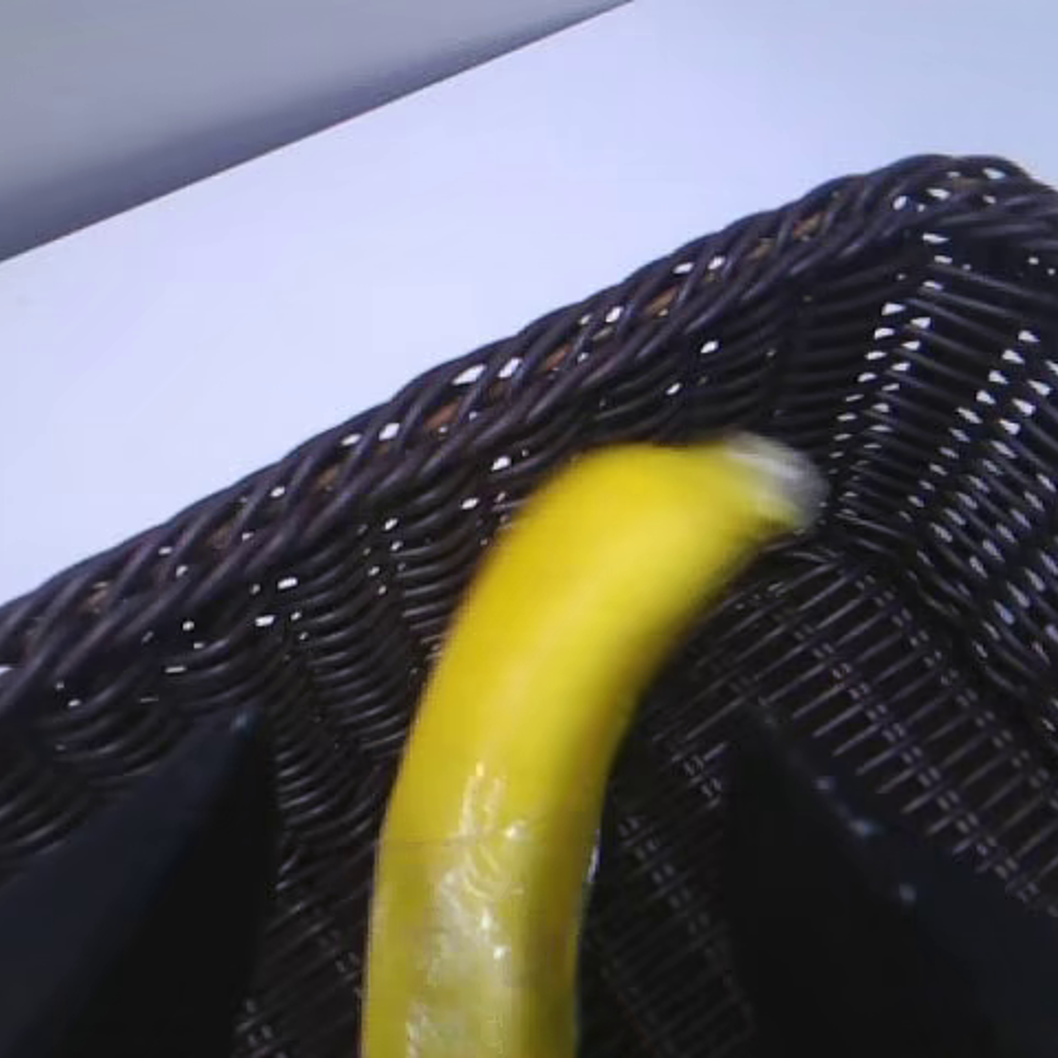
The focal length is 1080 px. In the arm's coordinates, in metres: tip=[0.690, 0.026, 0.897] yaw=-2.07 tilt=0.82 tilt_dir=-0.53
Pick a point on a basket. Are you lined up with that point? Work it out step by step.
Basket: pixel (895, 655)
Where the gripper would land, going straight down: (467, 914)
Gap right in the image ≈ 0.106 m
Gap up in the image ≈ 0.062 m
Image right, in the arm's axes = (cos(yaw), sin(yaw)) = (cos(-2.07), sin(-2.07)) = (-0.479, -0.878)
Image up, in the arm's axes = (-sin(yaw), cos(yaw)) = (0.878, -0.479)
Move = gap right * image right + gap up * image up = 0.106 * (-0.479, -0.878) + 0.062 * (0.878, -0.479) = (0.004, -0.123) m
New position = tip + move = (0.690, 0.026) + (0.004, -0.123) = (0.694, -0.097) m
Length of the move = sqrt(0.004^2 + (-0.123)^2) = 0.123 m
Lined up (within 0.02 m)? 0.123 >= 0.02, so no
